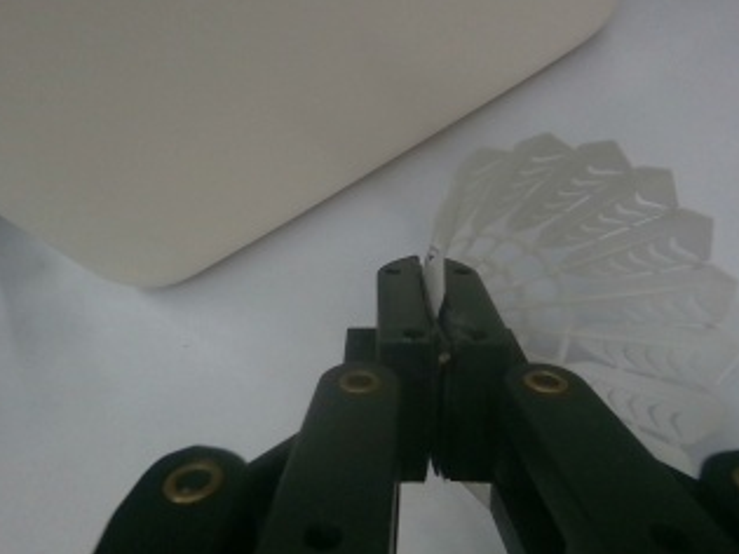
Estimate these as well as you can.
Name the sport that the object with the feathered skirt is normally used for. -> badminton
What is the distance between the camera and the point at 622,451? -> I'd say 2.3 inches.
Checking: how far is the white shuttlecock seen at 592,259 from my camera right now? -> Its depth is about 6.4 inches.
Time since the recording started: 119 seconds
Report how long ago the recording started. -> 119 seconds
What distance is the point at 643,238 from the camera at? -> Roughly 6.1 inches from the viewpoint.
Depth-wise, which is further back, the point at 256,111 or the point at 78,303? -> the point at 78,303
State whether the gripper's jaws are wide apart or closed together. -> closed together
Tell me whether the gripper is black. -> Yes, the gripper is black.
